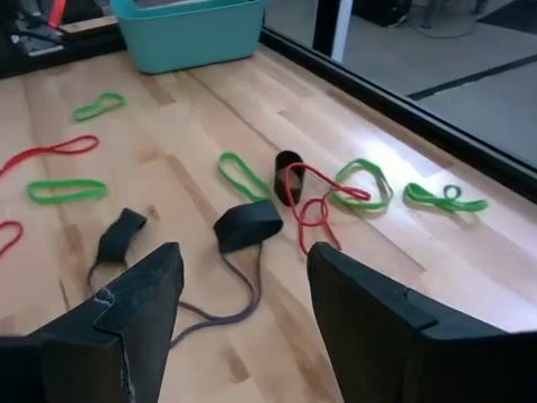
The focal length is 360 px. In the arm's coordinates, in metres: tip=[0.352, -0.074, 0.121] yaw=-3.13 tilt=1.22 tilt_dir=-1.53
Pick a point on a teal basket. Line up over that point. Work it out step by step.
Teal basket: pixel (181, 35)
Spot straight below the gripper: below the picture
Gap right in the picture ~ -0.060 m
Gap up in the picture ~ 0.416 m
Picture right, in the arm's axes = (cos(yaw), sin(yaw)) = (cos(-3.13), sin(-3.13)) = (-1.000, -0.012)
Picture up, in the arm's axes = (-sin(yaw), cos(yaw)) = (0.012, -1.000)
Move = gap right * picture right + gap up * picture up = -0.060 * (-1.000, -0.012) + 0.416 * (0.012, -1.000) = (0.065, -0.415) m
Target = tip + move = (0.352, -0.074) + (0.065, -0.415) = (0.417, -0.489) m
Distance to move = sqrt(0.065**2 + (-0.415)**2) = 0.420 m
Lined up already (within 0.02 m)? 0.420 >= 0.02, so no
